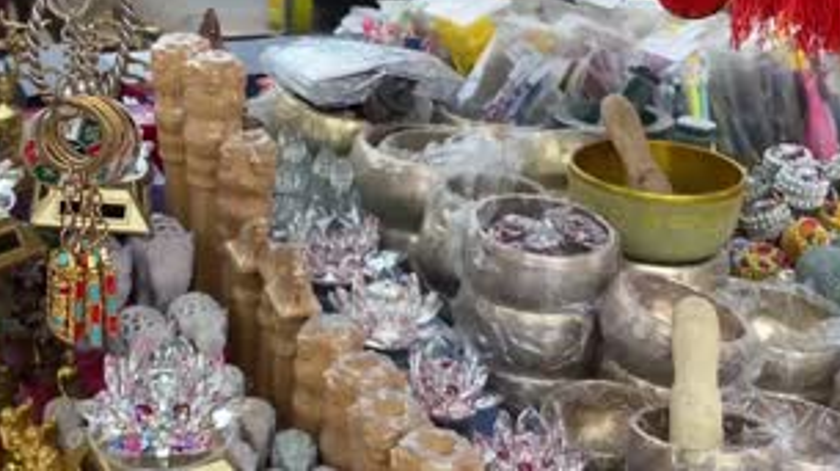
Query: Please identify which of the hanging keychain near <84, 232> and the plastic packet near <351, 70> is nearest the camera.
Result: hanging keychain
Query: Please tell me how long the hanging keychain near <84, 232> is. Use m. Round it. Number only.
Result: 0.14
Query: Can you tell how far the brass singing bowl near <662, 213> is from the camera? Use m. Round it. Number only.
Result: 1.20
Query: How long is the brass singing bowl near <662, 213> at its longest point? Use m. Round it. Number only.
Result: 0.11
